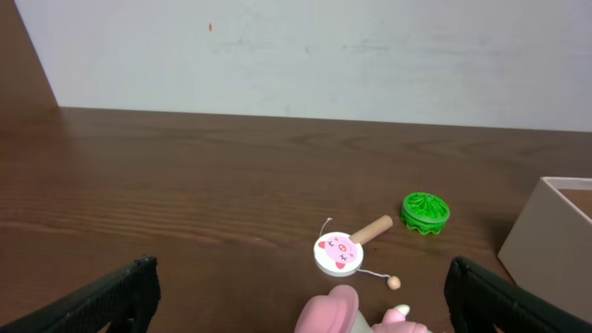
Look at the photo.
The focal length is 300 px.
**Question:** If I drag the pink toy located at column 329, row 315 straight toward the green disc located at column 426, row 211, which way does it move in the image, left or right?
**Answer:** Right.

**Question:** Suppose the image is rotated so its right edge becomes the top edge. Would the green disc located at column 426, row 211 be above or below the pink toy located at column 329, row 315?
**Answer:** Above.

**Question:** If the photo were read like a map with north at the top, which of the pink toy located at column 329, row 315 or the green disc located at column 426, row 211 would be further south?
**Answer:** The pink toy.

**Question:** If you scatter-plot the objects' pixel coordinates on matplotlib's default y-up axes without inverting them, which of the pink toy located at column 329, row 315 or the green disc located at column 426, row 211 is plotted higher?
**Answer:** The pink toy.

